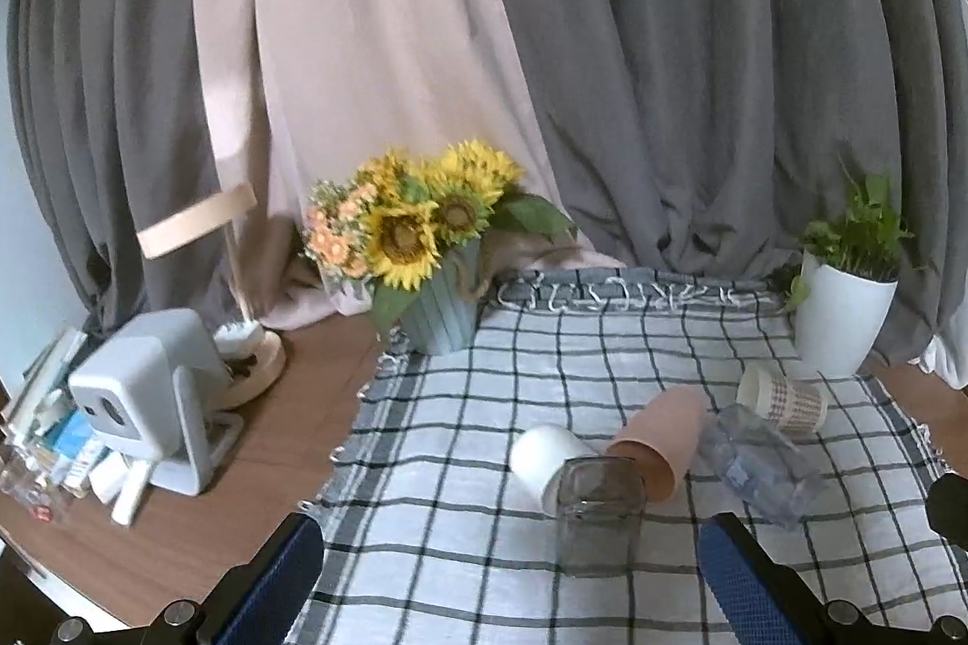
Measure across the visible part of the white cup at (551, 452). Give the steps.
Actual size ≈ 6.2 cm
Opposite edges: (526, 490), (567, 430)
Apparent size = √((567 − 526)² + (490 − 430)²) = 73 px
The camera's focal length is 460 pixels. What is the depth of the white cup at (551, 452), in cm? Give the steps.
Depth = focal length × actual size / apparent size = 460 × 6.2 / 73 = 39.1 cm
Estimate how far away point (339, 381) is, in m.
0.599
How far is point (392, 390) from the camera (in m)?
0.560
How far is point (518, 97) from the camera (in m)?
0.566
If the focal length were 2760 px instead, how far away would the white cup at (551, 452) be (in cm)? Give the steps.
Depth = focal length × actual size / apparent size = 2760 × 6.2 / 73 = 234.4 cm
